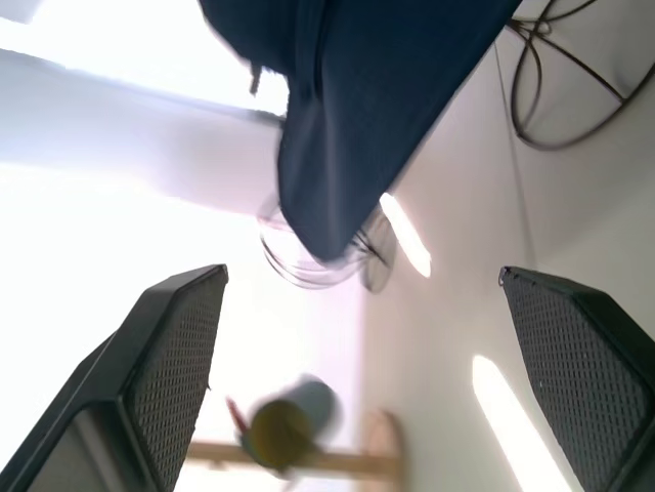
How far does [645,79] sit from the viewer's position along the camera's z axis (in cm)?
24.7

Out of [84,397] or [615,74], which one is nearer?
[84,397]

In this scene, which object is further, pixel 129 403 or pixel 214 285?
pixel 214 285

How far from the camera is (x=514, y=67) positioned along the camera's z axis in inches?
15.42

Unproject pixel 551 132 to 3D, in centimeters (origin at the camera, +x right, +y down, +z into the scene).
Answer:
(17.8, -9.1, 31.8)

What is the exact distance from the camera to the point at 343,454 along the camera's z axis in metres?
0.512

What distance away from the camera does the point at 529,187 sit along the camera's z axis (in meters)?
0.327

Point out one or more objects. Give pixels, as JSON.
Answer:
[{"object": "stand", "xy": [567, 87]}]

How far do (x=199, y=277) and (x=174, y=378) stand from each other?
0.076ft

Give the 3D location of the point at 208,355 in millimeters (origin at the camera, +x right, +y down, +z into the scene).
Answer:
(-27, 24, 91)

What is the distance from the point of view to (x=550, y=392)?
3.31 inches

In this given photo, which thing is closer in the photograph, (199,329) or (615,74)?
(199,329)

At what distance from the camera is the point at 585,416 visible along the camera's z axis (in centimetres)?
7.2

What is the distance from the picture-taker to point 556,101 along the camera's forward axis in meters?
0.320

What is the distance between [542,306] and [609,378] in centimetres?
2.2

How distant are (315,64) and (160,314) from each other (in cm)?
10.8

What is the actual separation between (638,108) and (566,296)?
9.60 inches

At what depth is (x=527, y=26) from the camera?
0.382m
